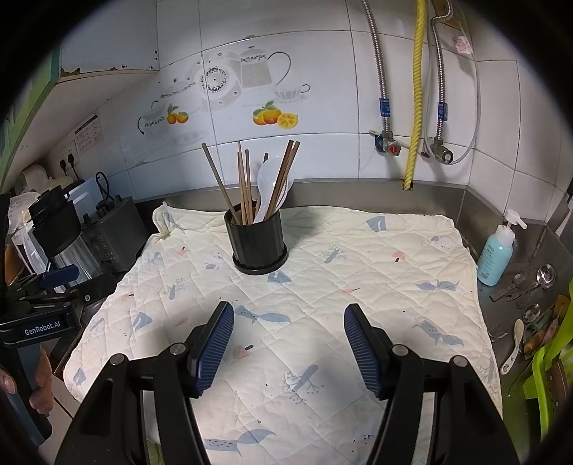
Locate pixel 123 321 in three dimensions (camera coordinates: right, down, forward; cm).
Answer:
(-32.8, 14.9, 33.2)

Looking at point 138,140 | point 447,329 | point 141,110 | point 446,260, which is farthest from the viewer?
point 138,140

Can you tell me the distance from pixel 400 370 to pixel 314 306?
288 millimetres

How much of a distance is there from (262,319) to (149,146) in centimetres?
53.4

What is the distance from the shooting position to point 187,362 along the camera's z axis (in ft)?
0.220

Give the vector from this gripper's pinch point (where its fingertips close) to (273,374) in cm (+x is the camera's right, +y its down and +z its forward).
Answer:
(-1.9, 13.1, 12.5)

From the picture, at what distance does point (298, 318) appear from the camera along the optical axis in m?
0.327

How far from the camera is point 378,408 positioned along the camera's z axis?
0.195 metres

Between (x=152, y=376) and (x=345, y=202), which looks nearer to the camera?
(x=152, y=376)

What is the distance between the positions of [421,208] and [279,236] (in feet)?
1.203

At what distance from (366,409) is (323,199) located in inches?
16.79

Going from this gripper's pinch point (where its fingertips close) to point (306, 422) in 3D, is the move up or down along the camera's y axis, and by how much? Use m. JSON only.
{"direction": "down", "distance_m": 0.169}

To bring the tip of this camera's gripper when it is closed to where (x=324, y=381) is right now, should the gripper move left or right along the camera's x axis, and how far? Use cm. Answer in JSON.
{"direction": "right", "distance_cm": 4.6}

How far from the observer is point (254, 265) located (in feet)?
1.342

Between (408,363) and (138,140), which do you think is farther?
(138,140)

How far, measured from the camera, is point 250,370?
262 mm

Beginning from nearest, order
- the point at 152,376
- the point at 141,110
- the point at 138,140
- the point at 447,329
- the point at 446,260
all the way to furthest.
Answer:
the point at 152,376
the point at 447,329
the point at 446,260
the point at 141,110
the point at 138,140

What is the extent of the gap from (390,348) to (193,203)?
1.863ft

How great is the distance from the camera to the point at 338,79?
35.1cm

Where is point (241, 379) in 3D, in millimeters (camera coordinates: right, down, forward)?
(-62, 176, 251)

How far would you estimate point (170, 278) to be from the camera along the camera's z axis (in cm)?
42.7

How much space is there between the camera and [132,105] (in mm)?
391

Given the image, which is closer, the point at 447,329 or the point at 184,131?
the point at 447,329

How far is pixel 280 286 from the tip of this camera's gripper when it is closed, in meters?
0.260

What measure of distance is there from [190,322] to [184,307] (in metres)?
0.041

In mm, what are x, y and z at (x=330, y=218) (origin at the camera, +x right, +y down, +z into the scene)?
(100, -66, 498)

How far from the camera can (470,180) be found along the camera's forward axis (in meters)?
0.417
